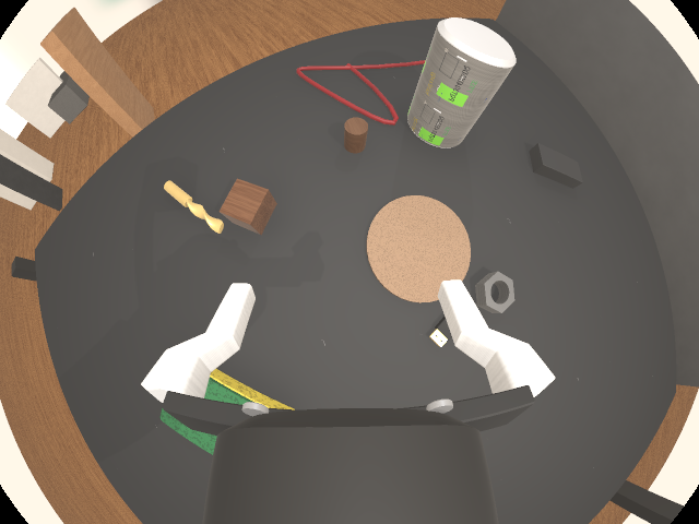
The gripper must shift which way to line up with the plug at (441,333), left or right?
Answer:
Right
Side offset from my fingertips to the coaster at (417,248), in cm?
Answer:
6.1 centimeters right
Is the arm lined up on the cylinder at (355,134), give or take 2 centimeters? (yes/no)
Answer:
No
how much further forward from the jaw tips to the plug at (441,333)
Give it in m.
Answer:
Approx. 0.053 meters
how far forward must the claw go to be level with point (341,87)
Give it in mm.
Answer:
Approx. 247 millimeters
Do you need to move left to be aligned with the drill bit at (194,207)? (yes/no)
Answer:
Yes
